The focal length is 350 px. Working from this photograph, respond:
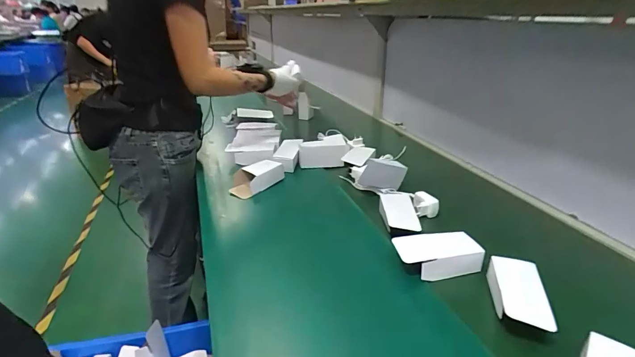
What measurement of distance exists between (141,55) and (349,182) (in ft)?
2.20

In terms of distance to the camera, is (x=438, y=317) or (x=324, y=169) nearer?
(x=438, y=317)

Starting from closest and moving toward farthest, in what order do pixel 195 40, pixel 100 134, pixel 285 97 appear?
pixel 195 40 → pixel 100 134 → pixel 285 97

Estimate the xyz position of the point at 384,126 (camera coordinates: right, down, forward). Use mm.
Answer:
(301, -233, 1582)

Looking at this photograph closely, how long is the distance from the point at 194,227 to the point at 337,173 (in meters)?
0.44

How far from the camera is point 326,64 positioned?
218.1 centimetres

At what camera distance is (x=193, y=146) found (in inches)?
38.34

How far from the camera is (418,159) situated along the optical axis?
1093 millimetres

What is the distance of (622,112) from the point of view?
3.382 ft

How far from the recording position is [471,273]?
0.61 m

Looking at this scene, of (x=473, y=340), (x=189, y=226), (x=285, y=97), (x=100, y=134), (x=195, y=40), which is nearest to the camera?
(x=473, y=340)

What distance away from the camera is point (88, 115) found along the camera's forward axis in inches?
36.80

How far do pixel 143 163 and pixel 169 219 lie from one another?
0.593 feet

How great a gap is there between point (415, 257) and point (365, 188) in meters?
0.33

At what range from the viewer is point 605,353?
41.5 centimetres

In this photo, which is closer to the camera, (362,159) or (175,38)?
(175,38)

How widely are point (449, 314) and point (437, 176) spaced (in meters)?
0.64

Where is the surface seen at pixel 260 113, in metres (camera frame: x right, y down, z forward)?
(-0.236, -0.267, 1.453)

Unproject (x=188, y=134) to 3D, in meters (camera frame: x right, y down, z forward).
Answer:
(-0.349, -0.120, 0.952)

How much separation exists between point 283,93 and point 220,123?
456 mm

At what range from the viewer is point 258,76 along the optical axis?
99.4 centimetres

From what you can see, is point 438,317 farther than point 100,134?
No

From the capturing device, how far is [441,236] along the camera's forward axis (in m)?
0.64
